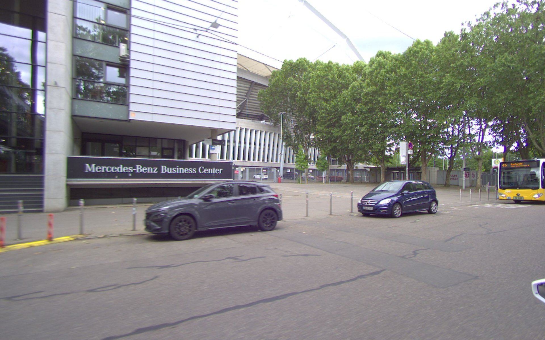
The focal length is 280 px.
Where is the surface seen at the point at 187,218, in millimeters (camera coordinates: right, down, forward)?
(-2355, 1223, 7591)

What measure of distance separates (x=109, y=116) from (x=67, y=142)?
225 centimetres

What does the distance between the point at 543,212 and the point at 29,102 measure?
34037 millimetres

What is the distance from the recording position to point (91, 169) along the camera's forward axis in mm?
13240

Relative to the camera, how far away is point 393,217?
36.3 ft

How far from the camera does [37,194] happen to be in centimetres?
1232

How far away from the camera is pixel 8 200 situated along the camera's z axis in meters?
11.6

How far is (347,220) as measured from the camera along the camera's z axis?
10308mm

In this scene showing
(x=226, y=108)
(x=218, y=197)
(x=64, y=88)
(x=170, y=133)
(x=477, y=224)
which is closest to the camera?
(x=218, y=197)

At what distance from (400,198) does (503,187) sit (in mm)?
13449

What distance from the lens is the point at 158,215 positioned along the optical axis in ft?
23.9

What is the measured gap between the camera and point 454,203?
18.2 m

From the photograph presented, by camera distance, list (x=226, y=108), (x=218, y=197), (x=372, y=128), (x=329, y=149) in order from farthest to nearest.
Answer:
1. (x=329, y=149)
2. (x=372, y=128)
3. (x=226, y=108)
4. (x=218, y=197)

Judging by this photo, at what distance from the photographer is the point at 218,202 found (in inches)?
314

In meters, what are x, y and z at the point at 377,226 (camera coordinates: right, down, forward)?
(3.20, 1.64, 8.72)

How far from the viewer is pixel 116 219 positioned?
34.0 ft

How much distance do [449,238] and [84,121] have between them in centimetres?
1778

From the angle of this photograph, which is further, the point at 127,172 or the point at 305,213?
the point at 127,172

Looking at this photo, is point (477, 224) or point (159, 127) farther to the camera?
point (159, 127)

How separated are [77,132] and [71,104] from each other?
4.58 metres

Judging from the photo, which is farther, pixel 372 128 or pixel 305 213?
pixel 372 128

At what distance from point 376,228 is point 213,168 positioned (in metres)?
10.4

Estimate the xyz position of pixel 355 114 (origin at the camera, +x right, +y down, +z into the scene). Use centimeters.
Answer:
(1370, -936, 4726)
